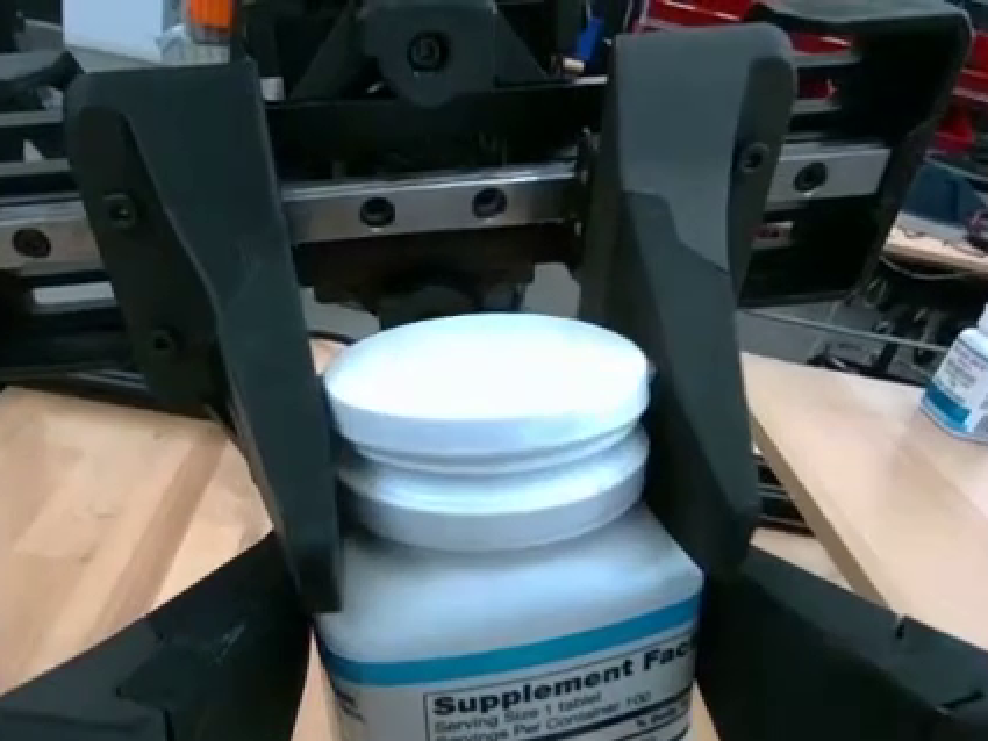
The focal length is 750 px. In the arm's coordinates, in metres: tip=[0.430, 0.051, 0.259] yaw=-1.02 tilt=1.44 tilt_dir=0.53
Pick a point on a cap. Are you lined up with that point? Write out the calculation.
Cap: at (489, 400)
Spot straight below the gripper: (489, 549)
Offset right in the picture: about -0.008 m
Offset up in the picture: about -0.017 m, after correcting for the viewing angle (in raw pixels, the point is above the landing spot)
Picture right, in the arm's axes = (cos(yaw), sin(yaw)) = (cos(-1.02), sin(-1.02)) = (0.523, -0.852)
Picture up, in the arm's axes = (-sin(yaw), cos(yaw)) = (0.852, 0.523)
Move = offset right * picture right + offset up * picture up = -0.008 * (0.523, -0.852) + (-0.017) * (0.852, 0.523) = (-0.019, -0.002) m
New position = tip + move = (0.430, 0.051) + (-0.019, -0.002) = (0.411, 0.049) m
Length of the move = sqrt((-0.019)^2 + (-0.002)^2) = 0.019 m
Lined up (within 0.02 m)? 0.019 < 0.02, so yes
